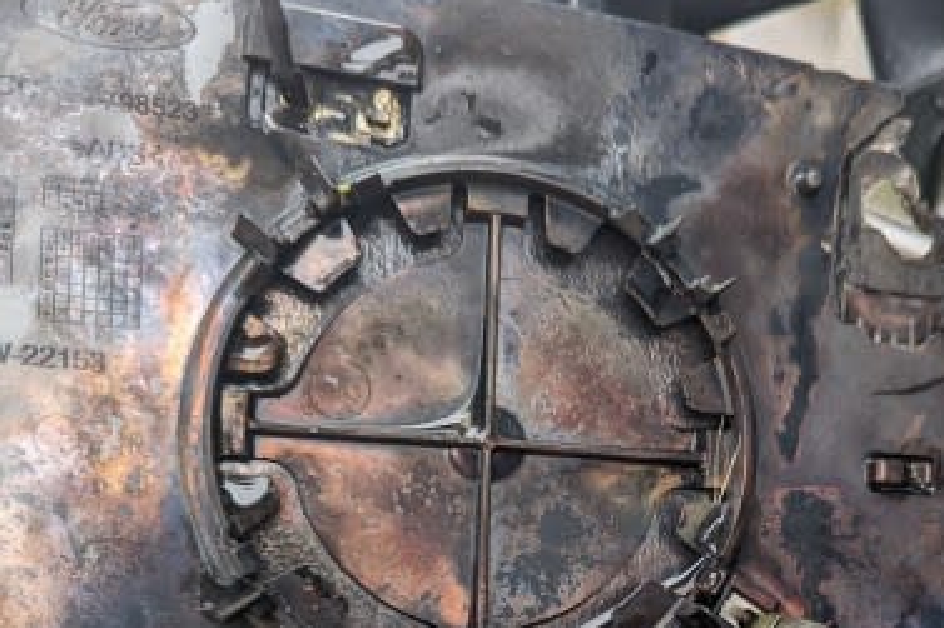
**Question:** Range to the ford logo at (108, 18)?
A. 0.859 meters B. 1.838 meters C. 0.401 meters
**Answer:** C

